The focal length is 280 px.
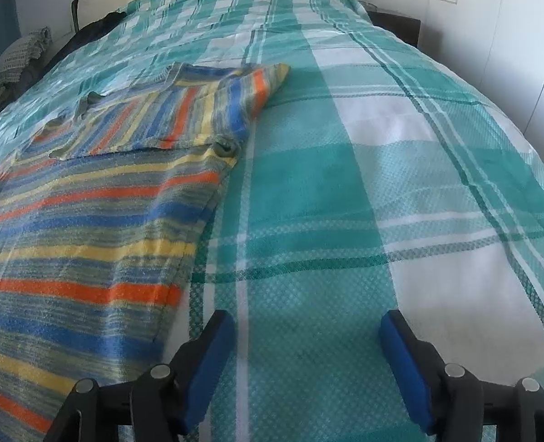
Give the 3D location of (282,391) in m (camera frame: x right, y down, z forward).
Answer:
(0.003, 0.067, 0.096)

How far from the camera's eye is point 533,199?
140mm

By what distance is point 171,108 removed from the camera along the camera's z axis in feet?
0.86

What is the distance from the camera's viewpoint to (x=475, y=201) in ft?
0.47

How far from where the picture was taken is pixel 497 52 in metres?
0.74

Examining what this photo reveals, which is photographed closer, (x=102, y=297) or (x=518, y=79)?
(x=102, y=297)

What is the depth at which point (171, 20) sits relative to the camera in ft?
3.25

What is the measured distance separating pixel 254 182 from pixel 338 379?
122 mm

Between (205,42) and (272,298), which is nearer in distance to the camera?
(272,298)

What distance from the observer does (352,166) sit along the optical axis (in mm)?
173

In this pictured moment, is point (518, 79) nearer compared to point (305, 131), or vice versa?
point (305, 131)

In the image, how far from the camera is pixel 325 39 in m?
0.38

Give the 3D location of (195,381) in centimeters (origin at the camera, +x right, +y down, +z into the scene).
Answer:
(-2.3, 4.6, 7.0)

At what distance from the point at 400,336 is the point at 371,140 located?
0.481ft

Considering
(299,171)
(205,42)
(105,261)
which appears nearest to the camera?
(105,261)

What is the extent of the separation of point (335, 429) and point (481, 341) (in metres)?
0.08

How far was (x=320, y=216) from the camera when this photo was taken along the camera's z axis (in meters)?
0.15

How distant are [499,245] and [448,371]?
0.10m

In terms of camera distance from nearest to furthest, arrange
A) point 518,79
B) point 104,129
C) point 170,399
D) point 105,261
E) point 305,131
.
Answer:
point 170,399
point 105,261
point 305,131
point 104,129
point 518,79

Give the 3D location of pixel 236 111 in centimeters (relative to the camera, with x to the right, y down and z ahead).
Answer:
(-3.1, -9.2, 22.3)

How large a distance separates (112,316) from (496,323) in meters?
0.19

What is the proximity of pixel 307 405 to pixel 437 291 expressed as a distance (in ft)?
0.26

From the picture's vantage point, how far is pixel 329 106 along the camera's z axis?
8.91 inches
